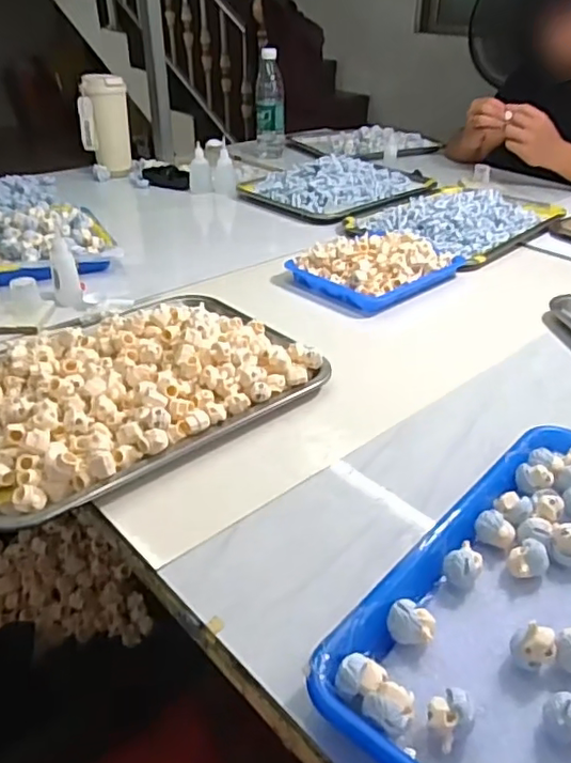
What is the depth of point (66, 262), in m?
0.741
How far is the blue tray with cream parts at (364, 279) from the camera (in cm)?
86.5
